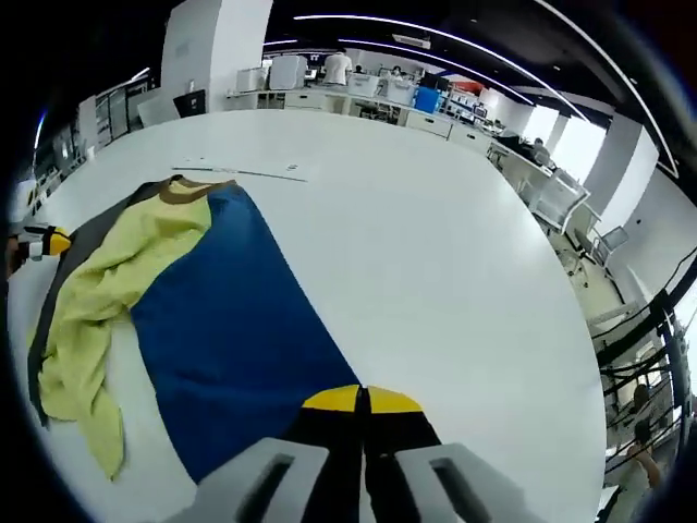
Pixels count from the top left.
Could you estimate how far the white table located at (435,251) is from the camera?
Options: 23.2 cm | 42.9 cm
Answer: 23.2 cm
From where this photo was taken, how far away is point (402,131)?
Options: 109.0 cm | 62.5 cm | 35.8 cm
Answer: 62.5 cm
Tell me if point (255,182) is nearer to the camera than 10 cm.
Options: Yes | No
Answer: No
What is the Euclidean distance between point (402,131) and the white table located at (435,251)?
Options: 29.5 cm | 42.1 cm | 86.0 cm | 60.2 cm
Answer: 60.2 cm
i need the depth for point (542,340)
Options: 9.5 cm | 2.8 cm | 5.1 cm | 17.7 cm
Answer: 17.7 cm
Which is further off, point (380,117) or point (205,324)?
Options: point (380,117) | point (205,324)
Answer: point (380,117)
